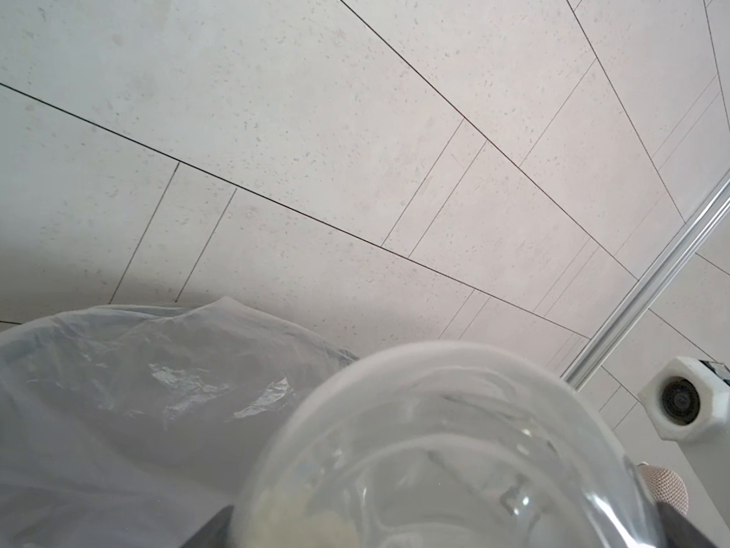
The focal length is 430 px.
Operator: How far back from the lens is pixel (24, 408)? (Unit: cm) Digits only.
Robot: 18.0
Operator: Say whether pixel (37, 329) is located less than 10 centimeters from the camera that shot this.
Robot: no
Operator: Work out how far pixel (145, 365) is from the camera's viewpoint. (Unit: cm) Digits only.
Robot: 22.8
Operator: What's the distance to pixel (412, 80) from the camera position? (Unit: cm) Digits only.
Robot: 32.6
